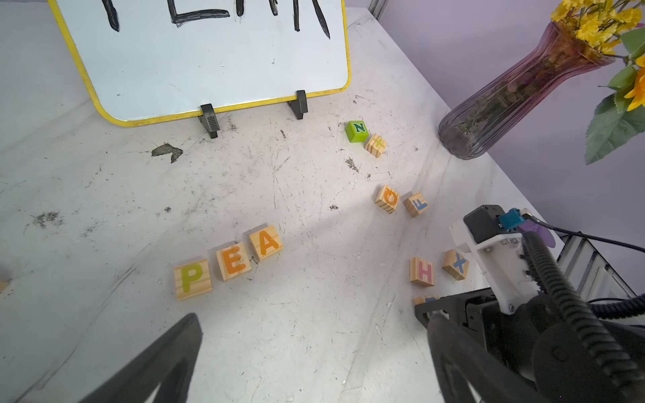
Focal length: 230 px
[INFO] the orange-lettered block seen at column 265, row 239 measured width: 3.0 cm.
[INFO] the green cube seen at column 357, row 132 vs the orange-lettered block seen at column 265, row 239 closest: The orange-lettered block.
